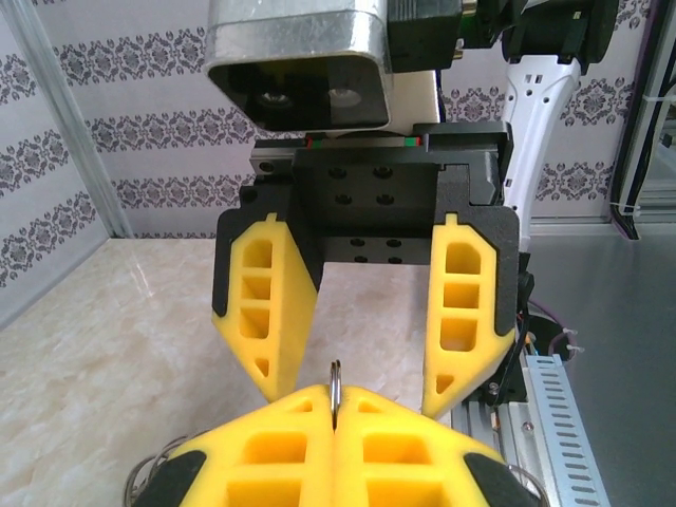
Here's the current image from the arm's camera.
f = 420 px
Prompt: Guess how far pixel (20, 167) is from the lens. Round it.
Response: 0.75 metres

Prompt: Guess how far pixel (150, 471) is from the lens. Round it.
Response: 0.43 metres

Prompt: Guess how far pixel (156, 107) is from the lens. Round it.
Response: 0.79 metres

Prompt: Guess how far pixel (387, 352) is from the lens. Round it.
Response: 0.53 metres

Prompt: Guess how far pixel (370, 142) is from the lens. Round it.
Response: 0.16 metres

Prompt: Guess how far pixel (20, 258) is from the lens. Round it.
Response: 0.75 metres

